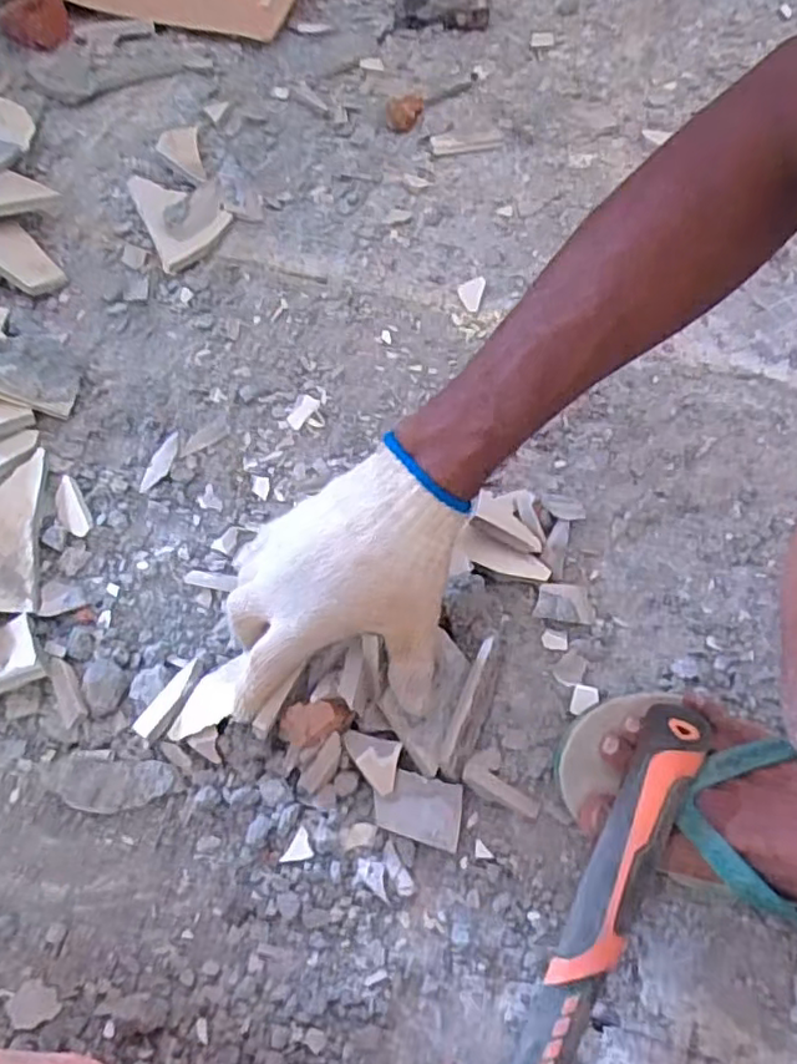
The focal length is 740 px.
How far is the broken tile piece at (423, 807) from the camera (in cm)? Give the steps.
Edges: (374, 798), (461, 821)
Actual span ≈ 5.8 cm
Span in the image = sqrt((461 - 374)^2 + (821 - 798)^2) = 90 px
Depth = focal length * actual span / span in the image = 740 * 5.8 / 90 = 47.7 cm
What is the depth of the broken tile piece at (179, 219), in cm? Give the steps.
Edges: (134, 175), (178, 273)
Actual span ≈ 9.9 cm
Span in the image = sqrt((178 - 134)^2 + (273 - 175)^2) = 107 px
Depth = focal length * actual span / span in the image = 740 * 9.9 / 107 = 68.5 cm
